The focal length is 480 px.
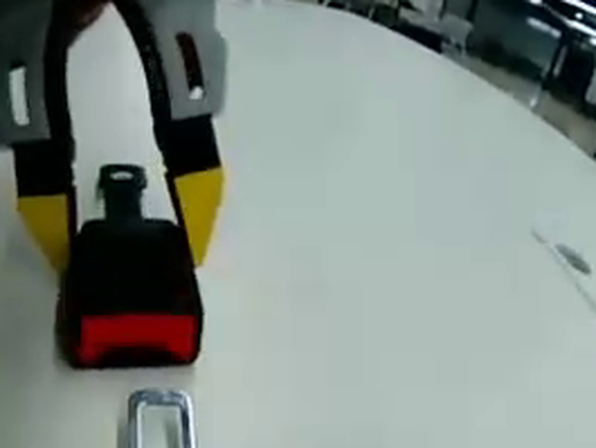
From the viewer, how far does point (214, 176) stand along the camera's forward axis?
0.644 feet

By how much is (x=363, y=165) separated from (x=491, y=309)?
16.8cm

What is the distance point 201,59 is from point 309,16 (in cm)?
125.5

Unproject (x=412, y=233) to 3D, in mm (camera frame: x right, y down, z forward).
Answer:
(80, 3, 327)

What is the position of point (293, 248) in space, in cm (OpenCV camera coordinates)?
(-0.3, 1.4, 26.9)

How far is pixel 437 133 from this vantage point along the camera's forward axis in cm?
56.7

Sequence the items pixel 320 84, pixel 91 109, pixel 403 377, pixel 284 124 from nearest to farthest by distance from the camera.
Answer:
pixel 403 377 < pixel 91 109 < pixel 284 124 < pixel 320 84

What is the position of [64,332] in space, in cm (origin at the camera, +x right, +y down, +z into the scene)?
(-9.7, 4.3, 17.6)

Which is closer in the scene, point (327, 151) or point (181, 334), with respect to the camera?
point (181, 334)

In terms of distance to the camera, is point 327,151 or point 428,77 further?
point 428,77

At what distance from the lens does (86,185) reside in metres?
0.276

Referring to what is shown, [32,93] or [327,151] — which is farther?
[327,151]

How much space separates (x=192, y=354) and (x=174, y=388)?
0.049 ft

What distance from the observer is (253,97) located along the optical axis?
488mm

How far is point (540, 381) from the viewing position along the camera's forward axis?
0.793 ft

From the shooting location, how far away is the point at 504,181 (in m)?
0.511

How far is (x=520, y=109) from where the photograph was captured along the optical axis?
1.061 metres

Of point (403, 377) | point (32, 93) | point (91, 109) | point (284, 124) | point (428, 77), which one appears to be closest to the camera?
point (32, 93)

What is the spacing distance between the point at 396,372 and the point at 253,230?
0.114 m

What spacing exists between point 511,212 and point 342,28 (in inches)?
38.69

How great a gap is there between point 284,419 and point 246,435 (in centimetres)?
1.8

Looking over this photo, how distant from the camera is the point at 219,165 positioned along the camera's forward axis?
0.196 metres

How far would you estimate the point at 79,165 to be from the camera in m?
0.296
